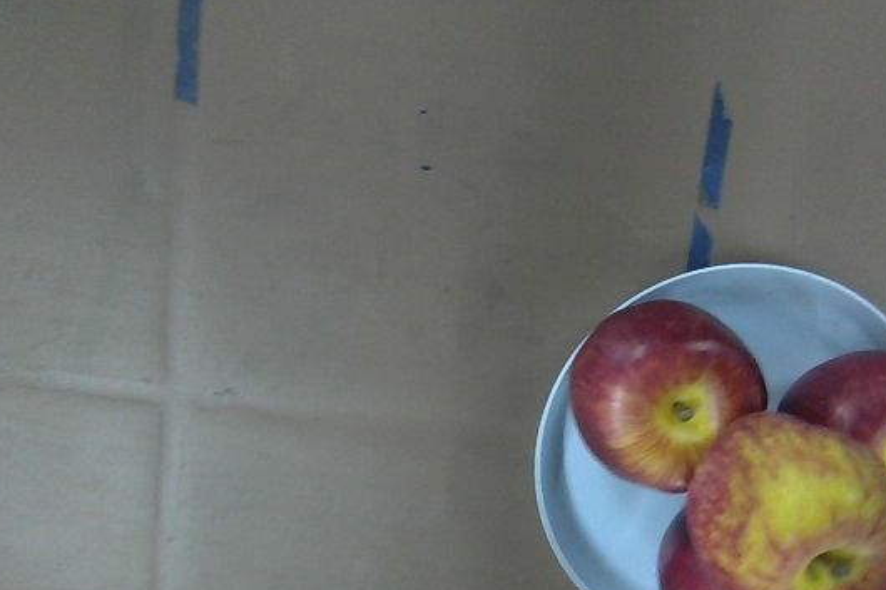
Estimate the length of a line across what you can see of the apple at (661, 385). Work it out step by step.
True size: about 7.0 cm
Edges: (595, 455), (721, 324)
Size in pixels = sqrt((721 - 595)^2 + (455 - 324)^2) = 182 px
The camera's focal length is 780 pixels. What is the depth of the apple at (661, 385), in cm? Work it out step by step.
Distance = focal length * true size / size in pixels = 780 * 7.0 / 182 = 30.0 cm
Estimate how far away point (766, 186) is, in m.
0.34
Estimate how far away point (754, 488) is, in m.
0.26
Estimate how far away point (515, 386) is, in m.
0.36
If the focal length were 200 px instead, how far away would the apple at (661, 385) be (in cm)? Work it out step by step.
Distance = focal length * true size / size in pixels = 200 * 7.0 / 182 = 7.7 cm
